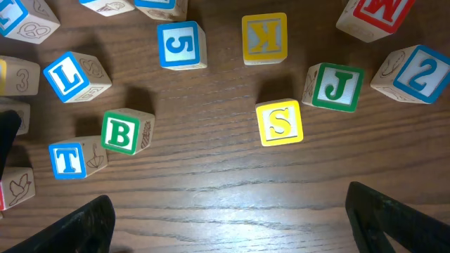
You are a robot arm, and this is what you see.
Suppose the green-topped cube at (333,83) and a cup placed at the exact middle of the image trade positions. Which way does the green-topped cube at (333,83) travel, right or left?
left
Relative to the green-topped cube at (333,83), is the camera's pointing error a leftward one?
yes
